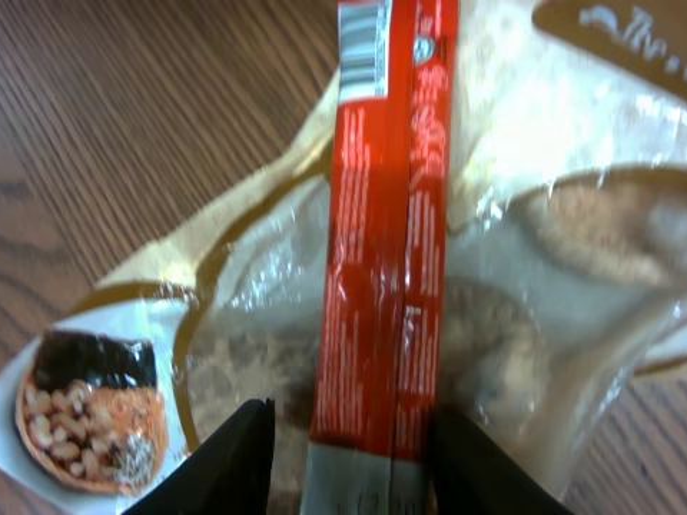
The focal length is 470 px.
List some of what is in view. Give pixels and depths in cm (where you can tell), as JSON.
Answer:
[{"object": "red stick packet", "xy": [381, 215], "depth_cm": 10.4}, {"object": "clear-windowed brown pouch", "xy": [617, 245]}]

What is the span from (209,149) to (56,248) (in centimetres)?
6.5

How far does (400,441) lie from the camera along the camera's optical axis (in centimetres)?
9.5

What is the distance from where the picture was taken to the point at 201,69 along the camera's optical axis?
0.517 ft

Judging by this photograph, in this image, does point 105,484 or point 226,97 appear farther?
point 226,97

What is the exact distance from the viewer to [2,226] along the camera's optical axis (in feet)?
0.550

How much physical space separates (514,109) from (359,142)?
1.47 inches

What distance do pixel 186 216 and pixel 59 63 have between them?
7.9 cm

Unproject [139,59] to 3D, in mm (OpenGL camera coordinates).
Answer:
(-71, 69, -163)

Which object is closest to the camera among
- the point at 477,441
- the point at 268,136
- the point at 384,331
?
the point at 477,441

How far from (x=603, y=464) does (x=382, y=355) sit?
0.238ft

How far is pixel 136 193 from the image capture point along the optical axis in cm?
15.8

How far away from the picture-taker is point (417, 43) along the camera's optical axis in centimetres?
11.2

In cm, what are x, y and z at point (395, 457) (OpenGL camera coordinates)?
(1.1, -4.1, -9.4)

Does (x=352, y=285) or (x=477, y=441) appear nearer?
(x=477, y=441)

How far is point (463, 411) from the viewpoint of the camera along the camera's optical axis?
0.103 m

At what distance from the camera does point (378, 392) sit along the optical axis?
97 mm

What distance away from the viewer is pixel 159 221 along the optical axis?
0.508 feet
